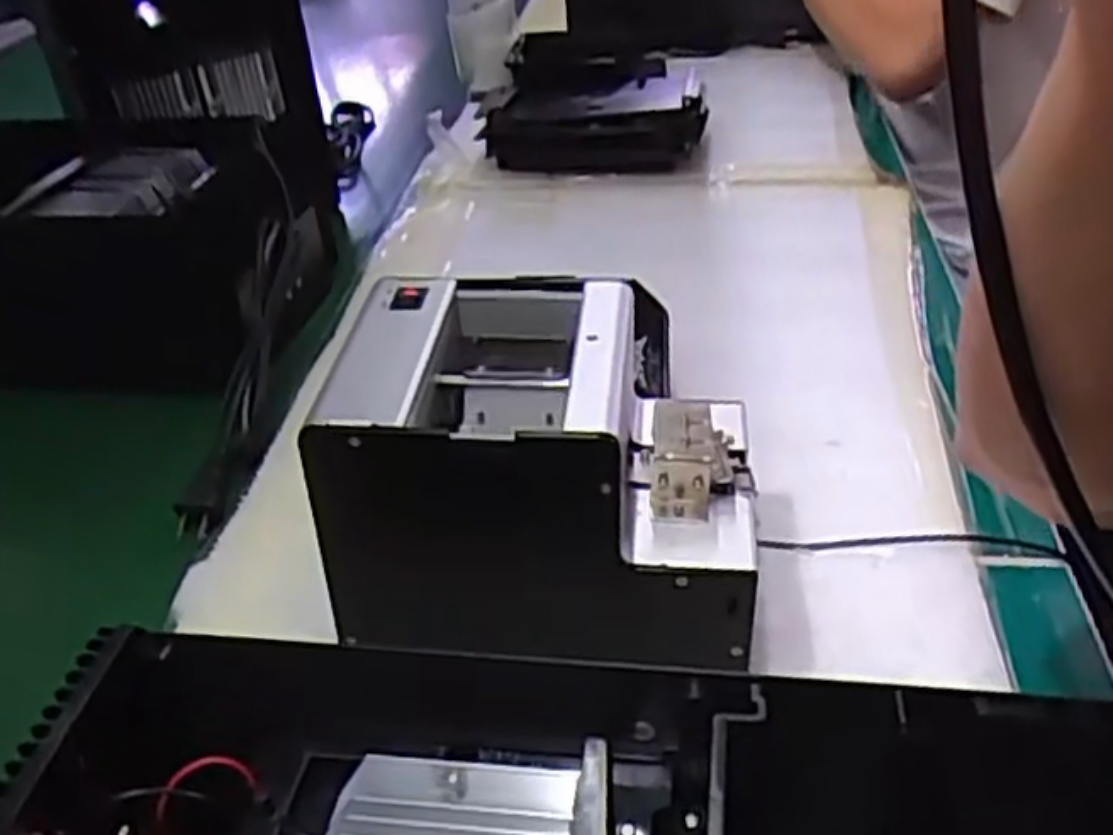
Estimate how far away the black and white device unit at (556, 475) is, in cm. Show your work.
Edges: (304, 477), (752, 477)
Real size ≈ 20.2 cm
Size in pixels = 752 - 304 = 448 px
Focal length ≈ 1080 px
Depth = focal length × real size / size in pixels = 1080 × 20.2 / 448 = 48.7 cm
